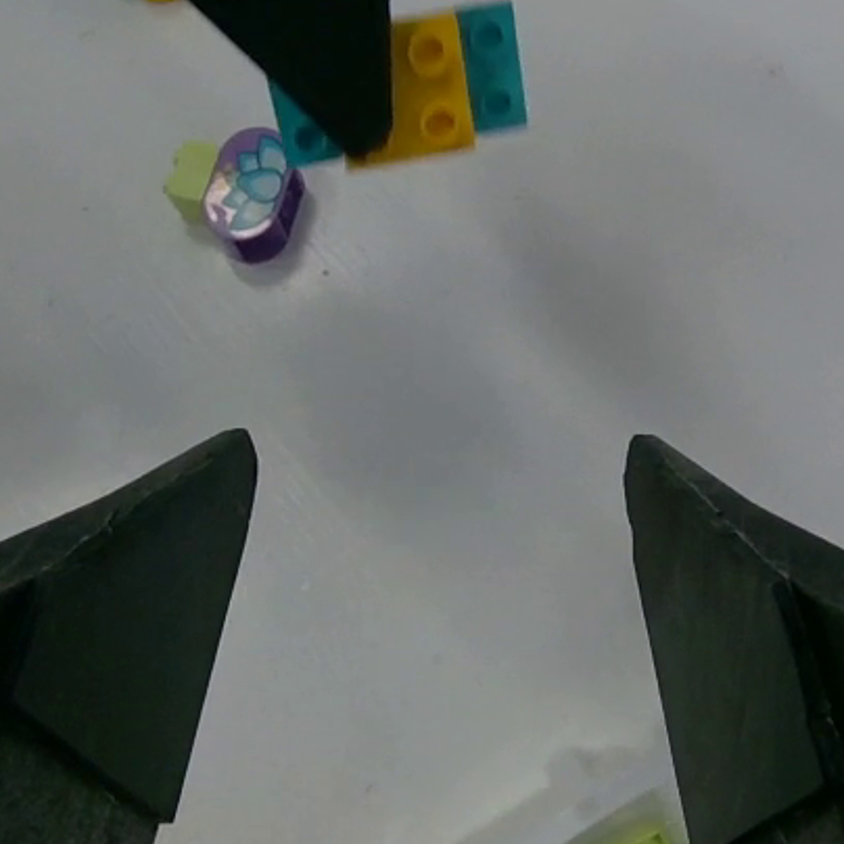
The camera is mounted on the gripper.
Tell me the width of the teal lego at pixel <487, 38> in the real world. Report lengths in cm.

1.2 centimetres

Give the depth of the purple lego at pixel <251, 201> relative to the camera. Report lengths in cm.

40.2 centimetres

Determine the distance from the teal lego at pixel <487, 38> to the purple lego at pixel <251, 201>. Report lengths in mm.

237 millimetres

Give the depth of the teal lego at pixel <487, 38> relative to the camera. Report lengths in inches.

7.5 inches

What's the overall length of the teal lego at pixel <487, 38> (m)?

0.028 metres

